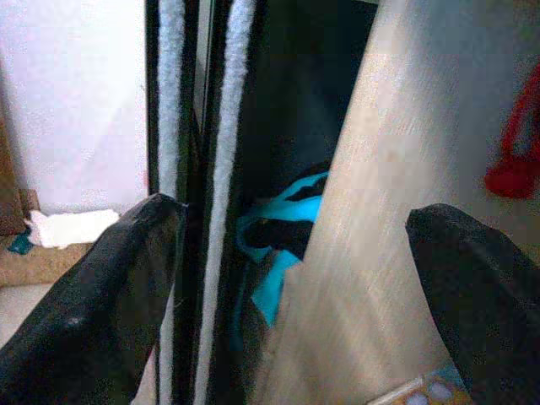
Give the range difference of the spot at pixel (220, 97) relative to the spot at pixel (450, 225).
Options: 4.7 cm | 10.0 cm | 21.3 cm
=> 10.0 cm
Measure the spot at pixel (132, 296) to the spot at pixel (220, 97), straight line.
Options: 22.3 cm | 13.4 cm
=> 13.4 cm
Depth of the spot at pixel (156, 299) from the viewer?
Options: 2.3 cm | 4.3 cm | 8.1 cm
=> 8.1 cm
